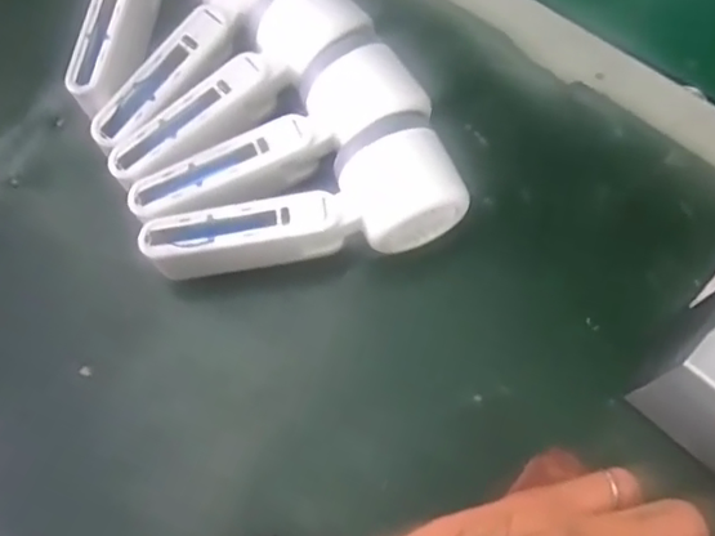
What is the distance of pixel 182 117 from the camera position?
1.274ft

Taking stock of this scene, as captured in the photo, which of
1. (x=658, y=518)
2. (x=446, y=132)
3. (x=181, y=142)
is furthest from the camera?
(x=446, y=132)

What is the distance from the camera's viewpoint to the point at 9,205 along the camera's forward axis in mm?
401

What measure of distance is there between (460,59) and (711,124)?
5.98 inches

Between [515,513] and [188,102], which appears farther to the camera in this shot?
[188,102]

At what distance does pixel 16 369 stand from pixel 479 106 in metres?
0.295

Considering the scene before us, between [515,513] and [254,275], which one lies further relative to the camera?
[254,275]

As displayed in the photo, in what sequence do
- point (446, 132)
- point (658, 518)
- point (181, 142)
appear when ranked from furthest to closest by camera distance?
1. point (446, 132)
2. point (181, 142)
3. point (658, 518)

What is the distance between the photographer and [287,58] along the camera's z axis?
15.62 inches

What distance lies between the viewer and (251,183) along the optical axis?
14.95 inches

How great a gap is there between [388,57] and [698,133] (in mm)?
194

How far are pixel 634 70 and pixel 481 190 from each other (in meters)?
0.127

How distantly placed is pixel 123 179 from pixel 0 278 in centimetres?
8.6

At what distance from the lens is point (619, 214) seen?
0.406m

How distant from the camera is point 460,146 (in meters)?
0.420

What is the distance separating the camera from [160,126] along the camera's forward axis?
0.383 m

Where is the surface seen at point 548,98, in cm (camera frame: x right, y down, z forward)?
(11.2, -10.0, 42.8)

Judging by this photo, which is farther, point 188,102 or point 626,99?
point 626,99

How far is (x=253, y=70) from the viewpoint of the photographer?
0.392 meters

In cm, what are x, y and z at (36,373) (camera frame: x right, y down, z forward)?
(-16.6, 5.4, 37.0)

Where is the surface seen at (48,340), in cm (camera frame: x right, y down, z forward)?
(-16.3, 3.8, 37.6)

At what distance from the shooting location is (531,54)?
0.440 metres
